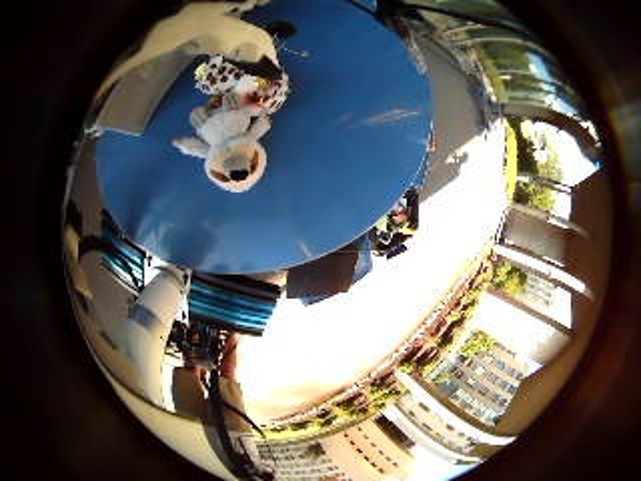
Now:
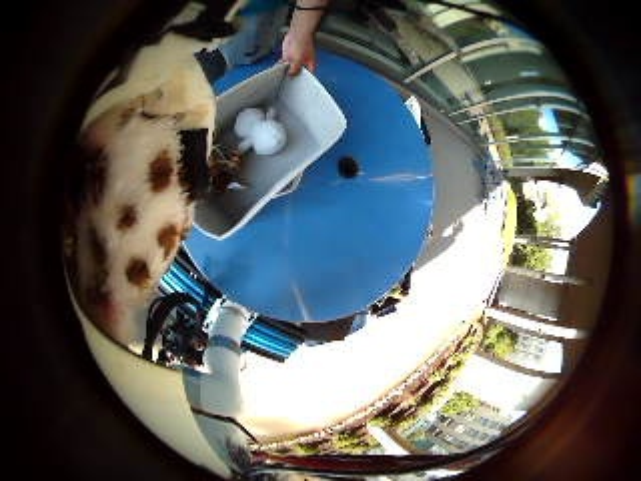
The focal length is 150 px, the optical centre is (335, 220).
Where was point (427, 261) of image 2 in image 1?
[432, 193]
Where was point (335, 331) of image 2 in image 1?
[336, 282]
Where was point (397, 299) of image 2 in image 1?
[407, 235]
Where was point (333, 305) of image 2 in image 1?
[297, 236]
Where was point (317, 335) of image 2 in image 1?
[312, 290]
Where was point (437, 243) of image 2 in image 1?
[440, 175]
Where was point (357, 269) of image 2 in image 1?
[326, 166]
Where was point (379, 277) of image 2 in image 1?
[371, 183]
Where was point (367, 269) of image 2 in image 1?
[346, 167]
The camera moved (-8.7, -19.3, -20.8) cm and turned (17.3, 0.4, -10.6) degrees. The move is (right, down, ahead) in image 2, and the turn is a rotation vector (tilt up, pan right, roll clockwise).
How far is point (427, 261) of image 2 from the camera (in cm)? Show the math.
Match in image 1: (432, 193)
Lens distortion: too large to triangulate
Depth by eye: about 201.9 cm
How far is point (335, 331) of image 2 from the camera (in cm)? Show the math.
Match in image 1: (336, 282)
Lens distortion: too large to triangulate
Depth by eye: about 81.9 cm
